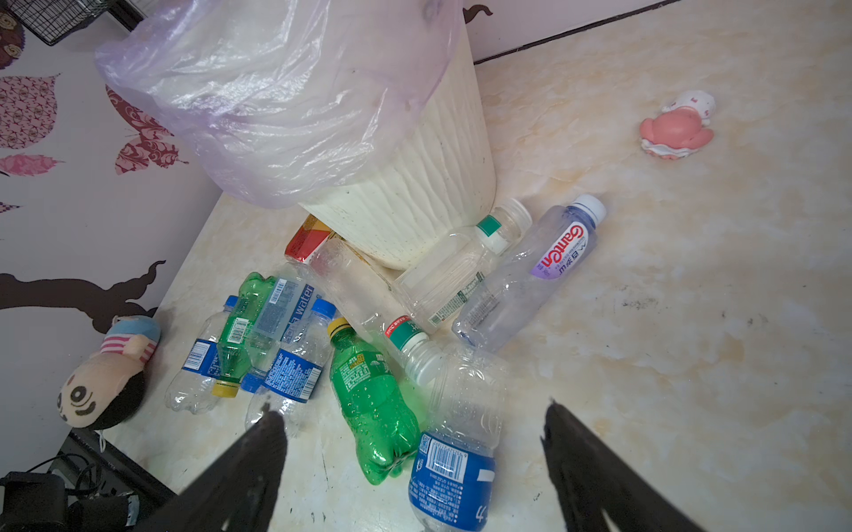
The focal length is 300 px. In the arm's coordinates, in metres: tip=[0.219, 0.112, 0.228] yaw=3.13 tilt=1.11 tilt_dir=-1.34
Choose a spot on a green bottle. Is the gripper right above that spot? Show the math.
Green bottle: at (373, 404)
Spot straight below the gripper: (525, 454)
Offset right in the picture ≈ -0.123 m
Offset up in the picture ≈ 0.037 m
Picture right, in the arm's axes = (cos(yaw), sin(yaw)) = (cos(3.13), sin(3.13)) = (-1.000, 0.012)
Picture up, in the arm's axes = (-sin(yaw), cos(yaw)) = (-0.012, -1.000)
Move = offset right · picture right + offset up · picture up = -0.123 · (-1.000, 0.012) + 0.037 · (-0.012, -1.000) = (0.123, -0.038) m
Target = tip + move = (0.219, 0.112) + (0.123, -0.038) = (0.342, 0.074) m
Length of the move = √(0.123² + (-0.038)²) = 0.129 m
Lined up (within 0.02 m)? 0.129 ≥ 0.02, so no
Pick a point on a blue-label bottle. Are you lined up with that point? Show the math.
Blue-label bottle: at (455, 479)
Spot straight below the gripper: (525, 454)
Offset right in the picture ≈ -0.045 m
Offset up in the picture ≈ -0.017 m
Picture right, in the arm's axes = (cos(yaw), sin(yaw)) = (cos(3.13), sin(3.13)) = (-1.000, 0.012)
Picture up, in the arm's axes = (-sin(yaw), cos(yaw)) = (-0.012, -1.000)
Move = offset right · picture right + offset up · picture up = -0.045 · (-1.000, 0.012) + (-0.017) · (-0.012, -1.000) = (0.045, 0.016) m
Target = tip + move = (0.219, 0.112) + (0.045, 0.016) = (0.264, 0.128) m
Length of the move = √(0.045² + 0.016²) = 0.048 m
Lined up (within 0.02 m)? 0.048 ≥ 0.02, so no
